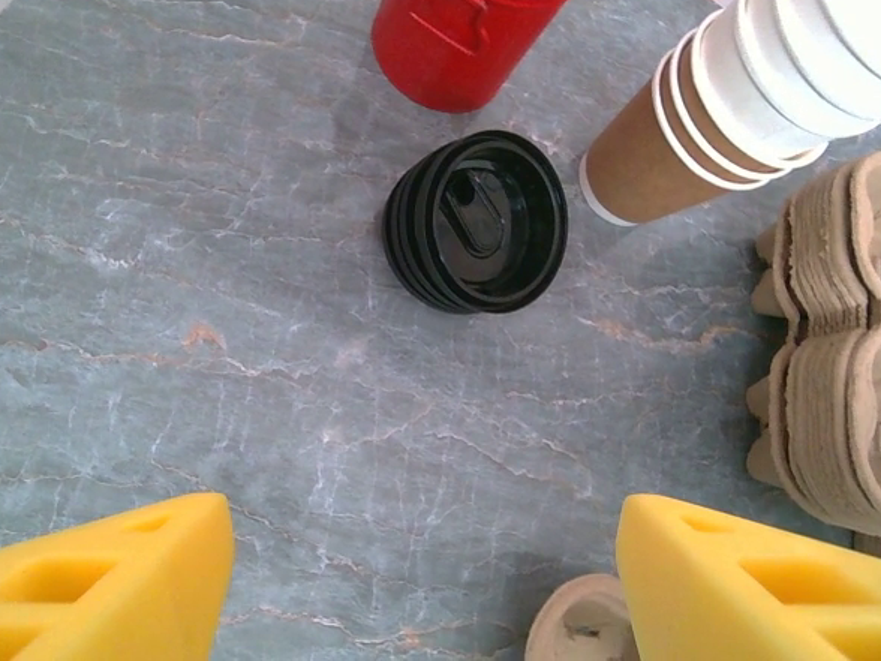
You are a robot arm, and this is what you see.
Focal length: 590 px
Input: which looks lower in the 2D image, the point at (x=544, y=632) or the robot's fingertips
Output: the point at (x=544, y=632)
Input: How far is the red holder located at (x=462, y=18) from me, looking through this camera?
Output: 290 millimetres
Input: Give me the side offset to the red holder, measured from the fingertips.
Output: right: 17 millimetres
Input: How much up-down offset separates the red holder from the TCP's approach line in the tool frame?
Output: up: 72 millimetres
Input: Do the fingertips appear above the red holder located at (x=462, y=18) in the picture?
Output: no
